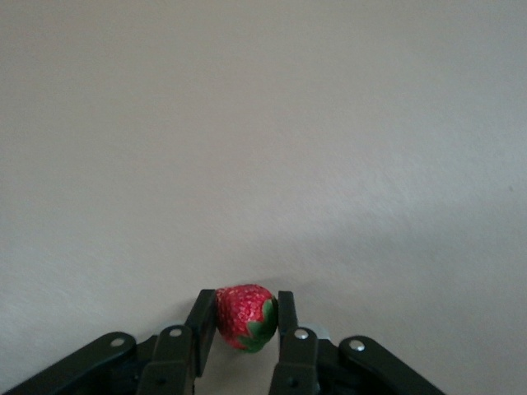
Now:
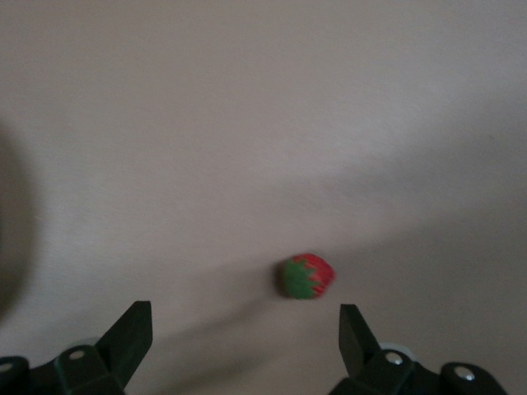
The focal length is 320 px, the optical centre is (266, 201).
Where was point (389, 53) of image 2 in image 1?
[381, 99]
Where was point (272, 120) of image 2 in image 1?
[249, 174]
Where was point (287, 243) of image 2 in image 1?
hidden
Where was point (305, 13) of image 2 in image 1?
[285, 60]
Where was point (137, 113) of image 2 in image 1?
[85, 168]
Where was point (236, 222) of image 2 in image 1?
hidden
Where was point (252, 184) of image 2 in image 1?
[224, 252]
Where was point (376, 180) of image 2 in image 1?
[380, 243]
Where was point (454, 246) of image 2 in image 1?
[488, 326]
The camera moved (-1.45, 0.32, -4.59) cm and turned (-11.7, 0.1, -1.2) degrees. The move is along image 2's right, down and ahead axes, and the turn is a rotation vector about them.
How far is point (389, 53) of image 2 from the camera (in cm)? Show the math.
Match in image 1: (381, 99)
Lens distortion: small
With the camera's turn undone = (381, 99) rotated by (11.7, -0.1, 1.2) degrees = (394, 24)
Disparity in y = 24 - 53 = -29 px
Pixels from centre = 24 - 201 = -177 px
Depth = (focal length * move down - pixels from centre * move ahead) / disparity = (320 * 0.32 - (-177) * (-4.59)) / (-29) = (102.4 - 812.43) / (-29) = -710.03 / (-29) = 24.5 cm
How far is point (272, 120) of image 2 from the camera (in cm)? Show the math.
Match in image 1: (249, 174)
Lens distortion: small
With the camera's turn undone = (249, 174) rotated by (11.7, -0.1, 1.2) degrees = (249, 106)
Disparity in x = 249 - 272 = -23 px
Pixels from centre = 249 - 266 = -17 px
Depth = (focal length * move right - pixels from centre * move ahead) / disparity = (320 * (-1.45) - (-17) * (-4.59)) / (-23) = (-464 - 78.03) / (-23) = -542.03 / (-23) = 23.6 cm
